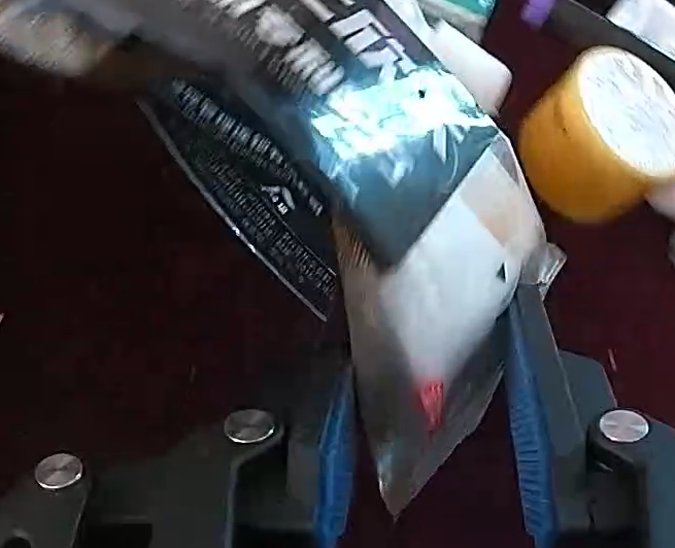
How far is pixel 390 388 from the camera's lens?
0.340 feet

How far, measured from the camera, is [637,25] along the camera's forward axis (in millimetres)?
169

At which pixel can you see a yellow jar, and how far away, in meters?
[607, 135], 0.141 meters

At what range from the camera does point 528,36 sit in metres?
0.19

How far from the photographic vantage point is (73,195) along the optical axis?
5.26 inches

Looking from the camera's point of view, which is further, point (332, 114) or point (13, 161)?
point (13, 161)

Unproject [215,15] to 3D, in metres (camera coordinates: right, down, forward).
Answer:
(-0.021, -0.041, 0.095)

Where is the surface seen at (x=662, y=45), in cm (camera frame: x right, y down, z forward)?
(10.1, -6.9, 16.8)

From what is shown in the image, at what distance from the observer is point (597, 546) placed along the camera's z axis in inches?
2.73

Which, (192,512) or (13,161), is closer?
(192,512)

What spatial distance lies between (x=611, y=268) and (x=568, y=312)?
22mm

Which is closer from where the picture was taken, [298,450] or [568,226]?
[298,450]

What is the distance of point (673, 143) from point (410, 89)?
88 millimetres

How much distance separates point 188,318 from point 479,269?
63mm

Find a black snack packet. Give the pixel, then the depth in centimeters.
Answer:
(262, 68), 9.5 centimeters

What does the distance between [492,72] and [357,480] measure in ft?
0.33

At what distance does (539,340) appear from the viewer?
0.323 ft

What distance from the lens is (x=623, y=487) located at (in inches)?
2.86

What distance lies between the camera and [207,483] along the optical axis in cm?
7.5
